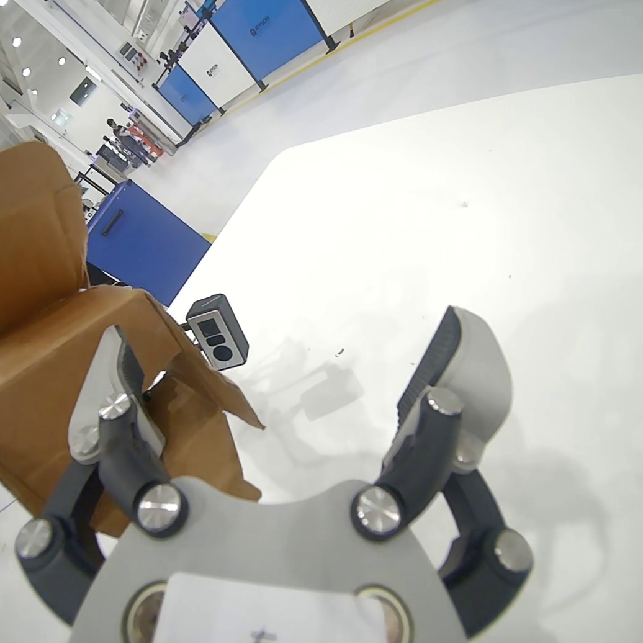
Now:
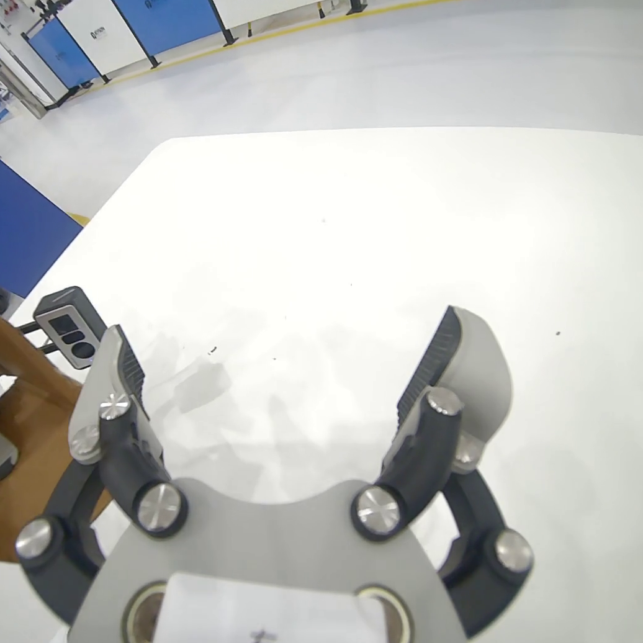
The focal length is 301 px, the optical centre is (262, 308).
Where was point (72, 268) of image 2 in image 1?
[206, 280]
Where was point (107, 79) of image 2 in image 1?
[223, 110]
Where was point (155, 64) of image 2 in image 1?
[263, 87]
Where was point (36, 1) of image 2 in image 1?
[160, 54]
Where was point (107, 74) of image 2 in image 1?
[222, 106]
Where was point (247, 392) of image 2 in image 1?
[382, 399]
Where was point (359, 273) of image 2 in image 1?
[522, 265]
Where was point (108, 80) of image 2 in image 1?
[223, 112]
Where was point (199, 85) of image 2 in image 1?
[307, 95]
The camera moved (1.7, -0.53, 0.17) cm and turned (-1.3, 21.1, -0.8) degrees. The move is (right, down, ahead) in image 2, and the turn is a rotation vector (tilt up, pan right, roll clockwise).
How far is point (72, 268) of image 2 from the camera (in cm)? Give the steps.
In image 1: (206, 280)
Lens distortion: too large to triangulate
Depth ≈ 55.7 cm
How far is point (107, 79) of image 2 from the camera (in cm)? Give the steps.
In image 1: (223, 110)
Lens distortion: too large to triangulate
Depth ≈ 433.0 cm
